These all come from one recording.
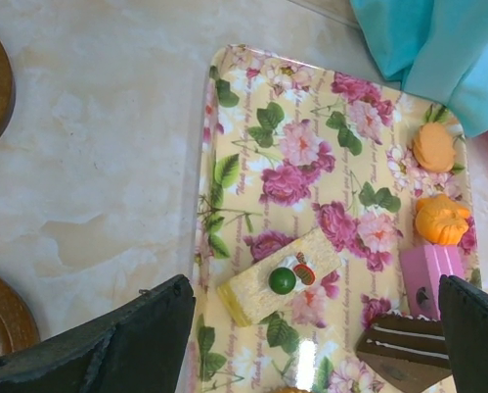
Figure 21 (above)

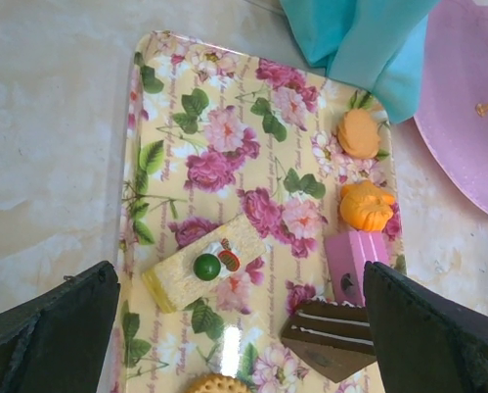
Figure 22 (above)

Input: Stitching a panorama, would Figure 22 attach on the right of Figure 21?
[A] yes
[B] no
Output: [A]
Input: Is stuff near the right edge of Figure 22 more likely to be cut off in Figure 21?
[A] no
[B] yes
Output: [B]
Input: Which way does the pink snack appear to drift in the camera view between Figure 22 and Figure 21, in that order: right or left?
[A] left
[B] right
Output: [B]
